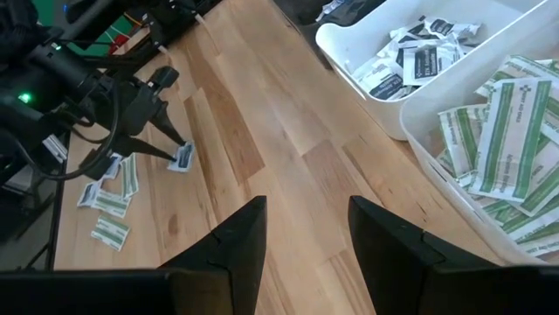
[request] If a marble started at the green-and-white packet seen at <519, 99> and rolled straight toward the left edge of the photo, would it cross the photo's centre line?
[reply] Yes
[request] Suppose the picture is rotated 180 degrees. Which side of the gripper would the green-and-white packet seen at <519, 99> then be on, left or right?
[reply] Left
